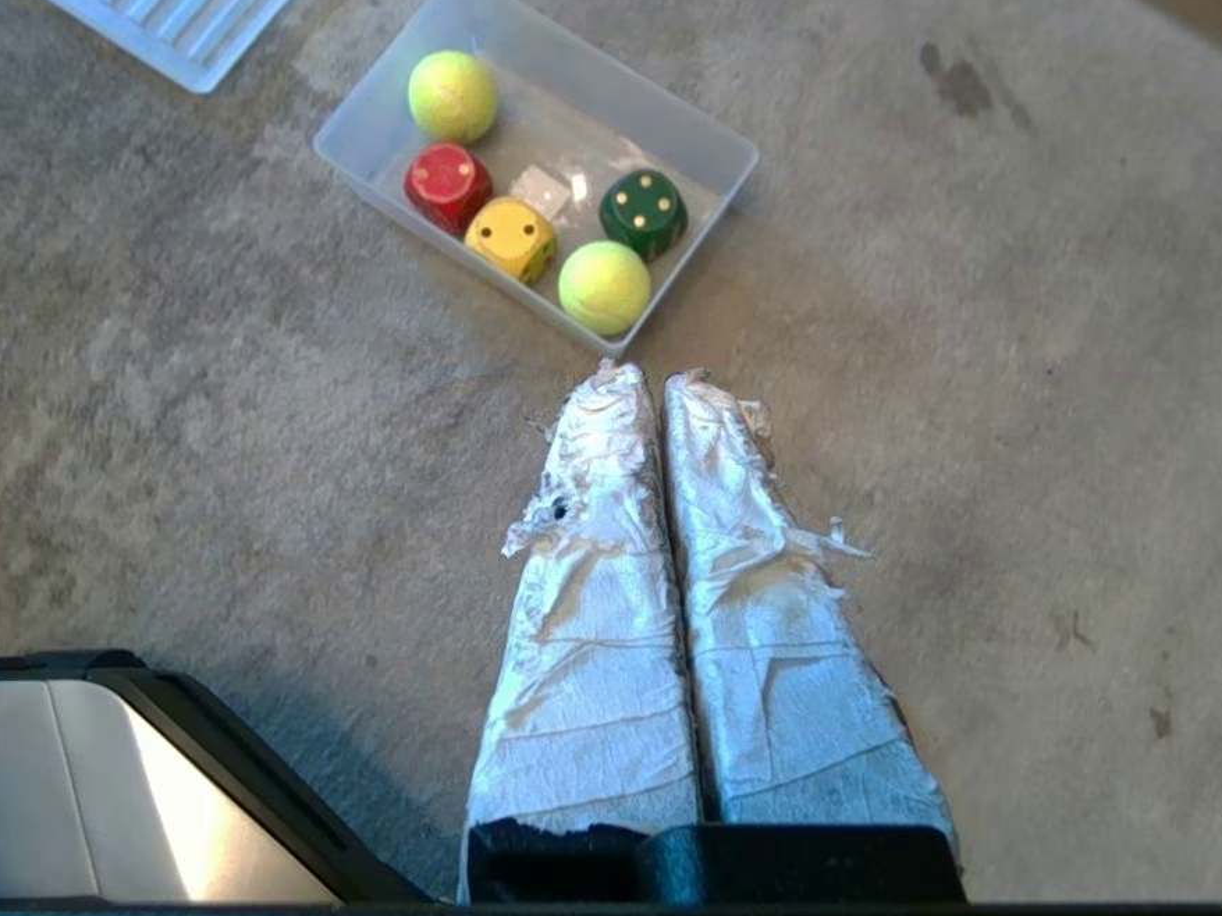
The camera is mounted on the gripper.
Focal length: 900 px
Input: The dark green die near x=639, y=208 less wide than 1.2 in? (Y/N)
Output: N.
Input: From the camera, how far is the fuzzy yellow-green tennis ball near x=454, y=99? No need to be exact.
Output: 26 in, roughly.
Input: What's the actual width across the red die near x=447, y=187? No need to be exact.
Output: It's about 2 in across.
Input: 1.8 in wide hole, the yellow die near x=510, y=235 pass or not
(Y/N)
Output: N.
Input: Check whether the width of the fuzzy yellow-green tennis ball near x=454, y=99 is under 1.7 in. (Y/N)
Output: N.
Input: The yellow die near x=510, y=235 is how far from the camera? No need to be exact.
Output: Somewhere near 25 in.
